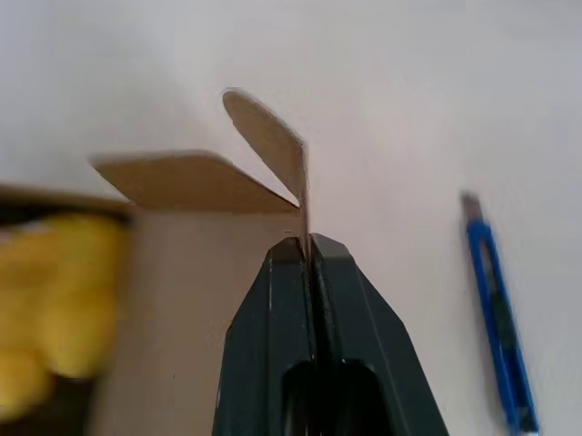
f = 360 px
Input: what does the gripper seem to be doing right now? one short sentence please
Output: it seems to be opening or closing a cardboard box by pinching one of its flaps.
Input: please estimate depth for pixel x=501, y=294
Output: Depth: 18.8 cm.
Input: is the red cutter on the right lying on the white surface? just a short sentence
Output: there's a cutter lying there, but it's blue, not red.
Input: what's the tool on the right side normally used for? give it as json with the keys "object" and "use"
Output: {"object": "utility cutter", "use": "cutting things like paper, tape or cardboard"}
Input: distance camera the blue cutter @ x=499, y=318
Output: Estimated at 18.5 cm.
